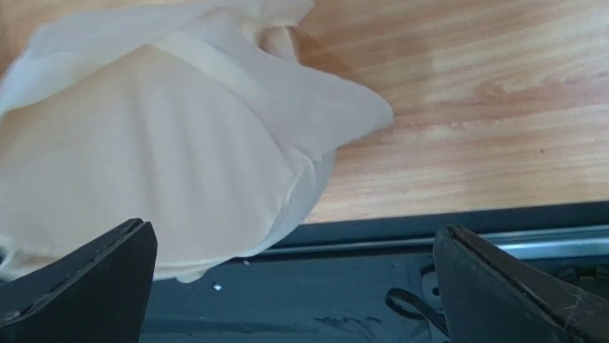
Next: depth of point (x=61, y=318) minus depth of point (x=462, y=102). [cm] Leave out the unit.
-25.1

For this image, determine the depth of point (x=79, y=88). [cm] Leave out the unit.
22.6

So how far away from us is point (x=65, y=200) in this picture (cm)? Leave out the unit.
21.2

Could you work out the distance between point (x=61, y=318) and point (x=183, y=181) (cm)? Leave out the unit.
15.2

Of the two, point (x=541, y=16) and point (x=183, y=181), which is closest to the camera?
point (x=183, y=181)

